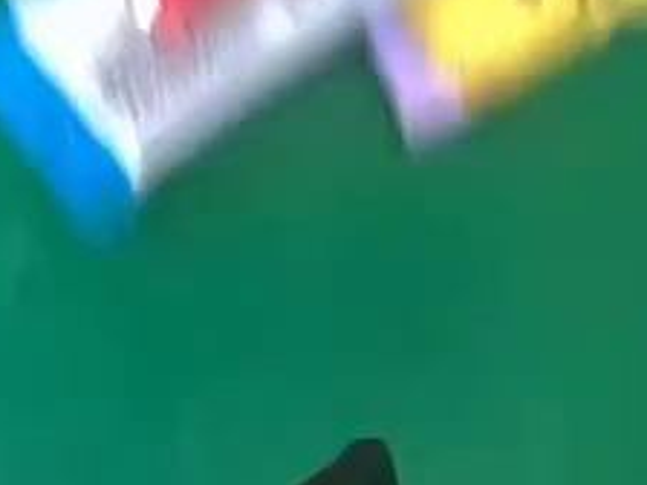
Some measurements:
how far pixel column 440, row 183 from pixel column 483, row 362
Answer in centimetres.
about 3.4 centimeters
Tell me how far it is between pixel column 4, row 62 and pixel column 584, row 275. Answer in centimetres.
about 10.3 centimeters
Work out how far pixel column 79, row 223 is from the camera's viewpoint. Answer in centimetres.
about 16.0 centimeters
